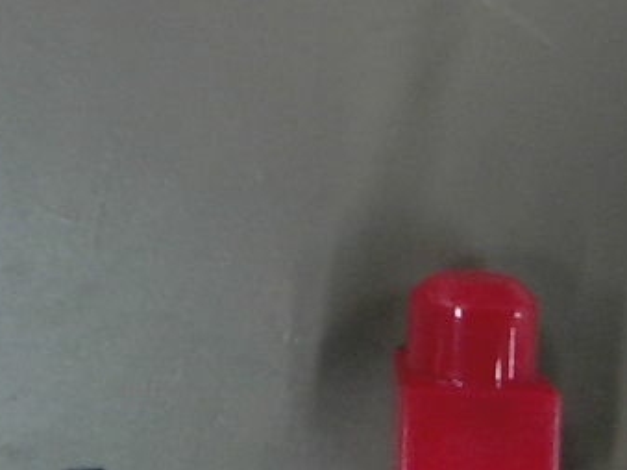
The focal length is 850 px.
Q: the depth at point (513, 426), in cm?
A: 17.1 cm
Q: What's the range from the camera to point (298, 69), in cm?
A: 19.2 cm
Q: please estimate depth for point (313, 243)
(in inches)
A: 7.8 in
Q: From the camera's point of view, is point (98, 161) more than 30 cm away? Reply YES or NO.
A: NO
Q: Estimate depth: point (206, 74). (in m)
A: 0.193 m
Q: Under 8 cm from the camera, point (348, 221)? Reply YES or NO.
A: NO
